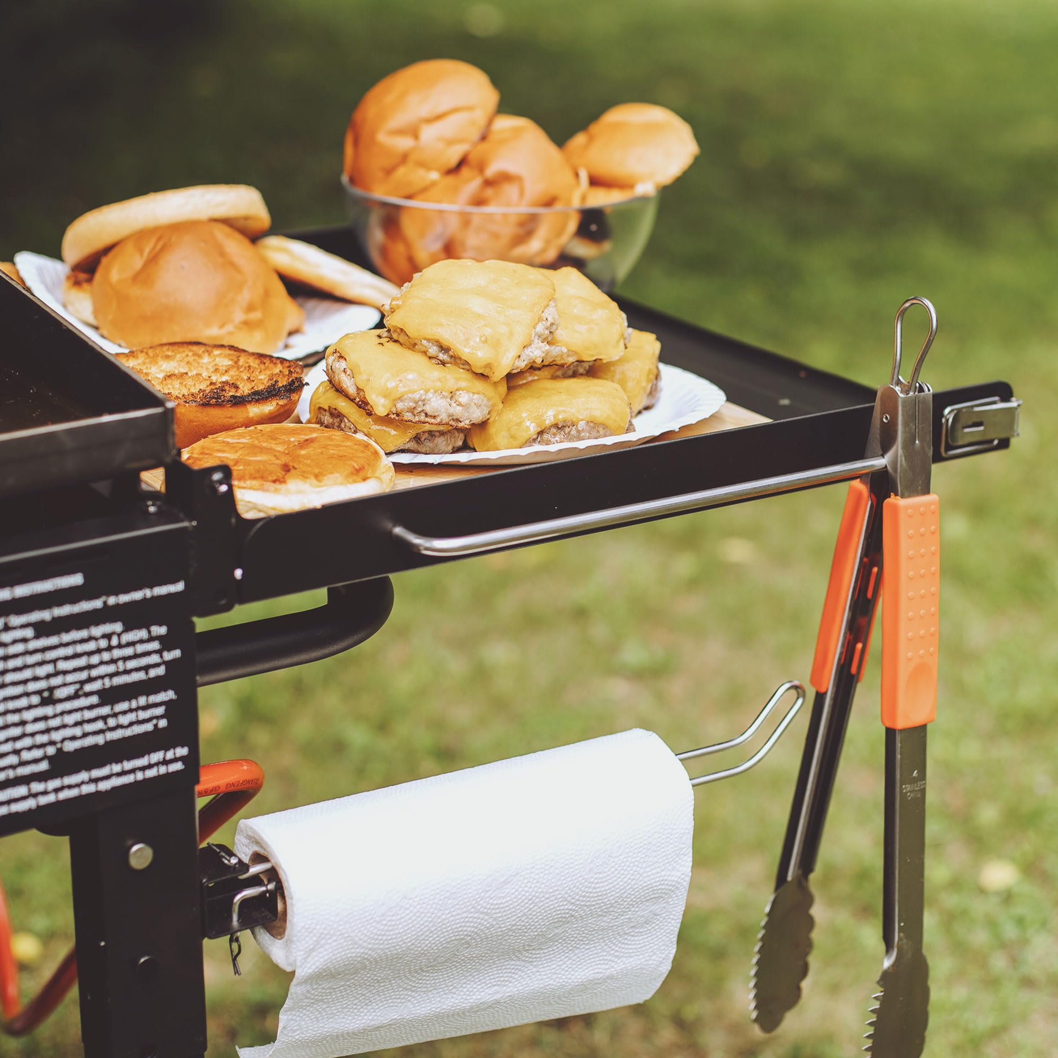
* **the white paper plate at (649, 422) tip-to-tip length:** 239 mm
* **length of the toasted bun half at (293, 465):** 105 mm
* **est. distance the white paper plate at (649, 422) to the melted cheese slice at (403, 372):** 169 mm
* **distance from camera to the toasted bun half at (293, 465):** 999 mm
